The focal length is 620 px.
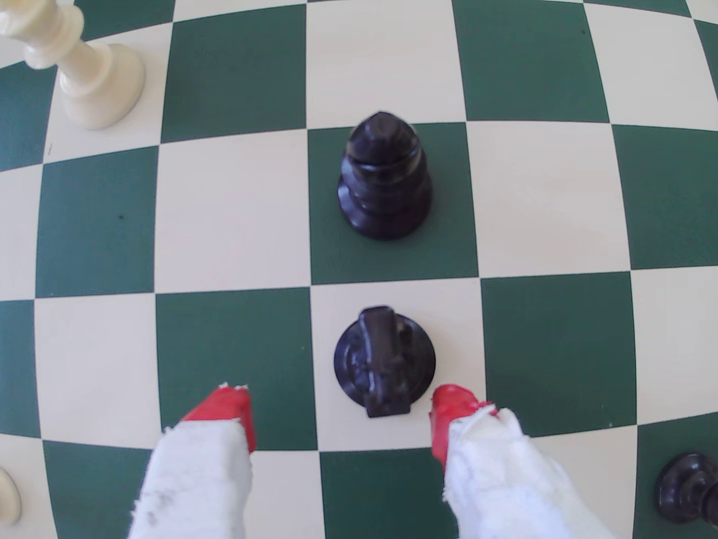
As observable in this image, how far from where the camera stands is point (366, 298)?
5.24 inches

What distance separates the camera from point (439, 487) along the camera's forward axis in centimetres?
12.7

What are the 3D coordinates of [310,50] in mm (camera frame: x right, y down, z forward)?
(-12, -54, 142)

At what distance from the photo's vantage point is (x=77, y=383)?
13.4cm

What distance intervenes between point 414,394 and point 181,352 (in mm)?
53

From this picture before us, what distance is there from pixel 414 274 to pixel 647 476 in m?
0.074

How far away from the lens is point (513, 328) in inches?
5.14

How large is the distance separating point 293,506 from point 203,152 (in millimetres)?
84

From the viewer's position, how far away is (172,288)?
0.445 ft

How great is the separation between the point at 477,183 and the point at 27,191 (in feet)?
0.381

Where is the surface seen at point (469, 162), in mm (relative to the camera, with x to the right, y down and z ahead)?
(25, -24, 136)

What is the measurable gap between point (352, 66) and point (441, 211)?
4.2 centimetres

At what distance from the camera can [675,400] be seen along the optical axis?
0.414ft

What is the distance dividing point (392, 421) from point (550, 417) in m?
0.035

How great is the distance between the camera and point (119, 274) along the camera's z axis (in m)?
0.137

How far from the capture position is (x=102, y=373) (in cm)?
13.4

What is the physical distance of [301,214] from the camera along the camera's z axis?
0.136 m

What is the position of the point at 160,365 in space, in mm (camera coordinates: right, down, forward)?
(-46, 22, 133)
